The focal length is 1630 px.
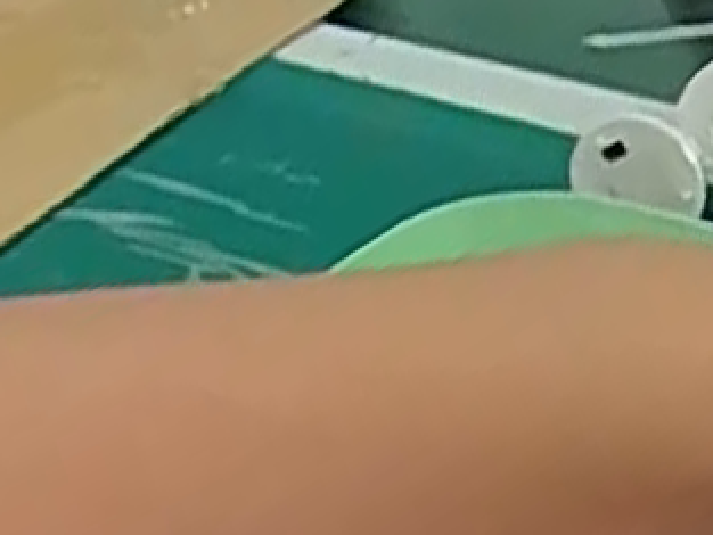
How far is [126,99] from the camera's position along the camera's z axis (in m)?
0.569

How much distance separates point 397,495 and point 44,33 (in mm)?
463

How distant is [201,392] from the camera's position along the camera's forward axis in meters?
0.192

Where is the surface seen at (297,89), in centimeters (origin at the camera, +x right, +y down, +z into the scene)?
(-2.1, -6.3, 58.3)

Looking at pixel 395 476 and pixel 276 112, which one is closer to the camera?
pixel 395 476

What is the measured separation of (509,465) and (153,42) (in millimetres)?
436

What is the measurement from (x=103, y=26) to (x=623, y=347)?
1.514ft

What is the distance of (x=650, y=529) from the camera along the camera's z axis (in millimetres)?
214

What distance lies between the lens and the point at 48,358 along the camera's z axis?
194 millimetres

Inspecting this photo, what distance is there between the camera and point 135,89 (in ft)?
1.882

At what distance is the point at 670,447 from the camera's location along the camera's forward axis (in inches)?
8.18

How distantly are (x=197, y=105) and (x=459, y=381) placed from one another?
38.4 centimetres

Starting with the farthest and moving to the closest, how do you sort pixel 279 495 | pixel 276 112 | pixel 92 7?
pixel 92 7 > pixel 276 112 > pixel 279 495

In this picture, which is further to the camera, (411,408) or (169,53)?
(169,53)

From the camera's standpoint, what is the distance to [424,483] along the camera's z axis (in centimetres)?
20.0

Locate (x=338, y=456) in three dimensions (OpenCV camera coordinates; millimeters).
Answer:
(-2, 23, 195)

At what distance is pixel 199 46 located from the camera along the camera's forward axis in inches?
24.11

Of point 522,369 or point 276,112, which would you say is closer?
point 522,369

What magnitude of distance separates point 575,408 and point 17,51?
0.443 metres

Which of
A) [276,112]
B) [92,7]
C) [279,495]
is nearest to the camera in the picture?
[279,495]

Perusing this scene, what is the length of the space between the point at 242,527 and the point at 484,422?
0.106 feet

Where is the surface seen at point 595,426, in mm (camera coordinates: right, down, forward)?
(30, 20, 205)

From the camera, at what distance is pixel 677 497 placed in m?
0.212
